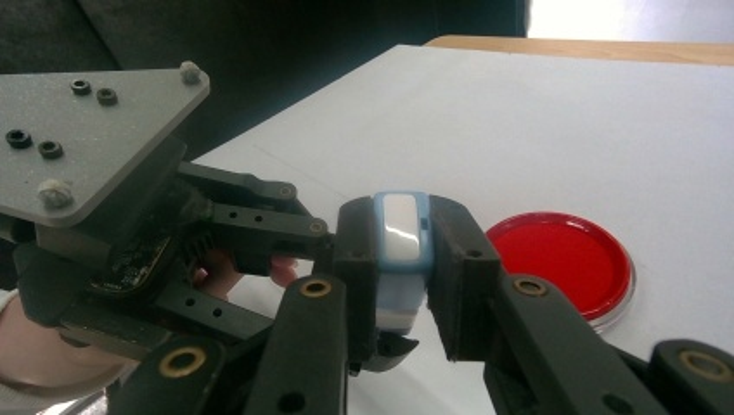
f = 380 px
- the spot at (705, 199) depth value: 0.22 meters
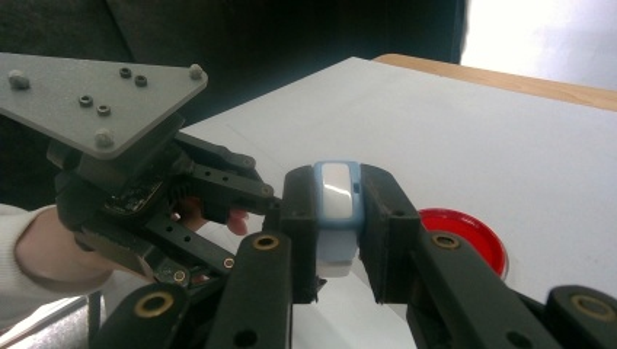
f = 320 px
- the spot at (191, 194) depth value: 0.18 meters
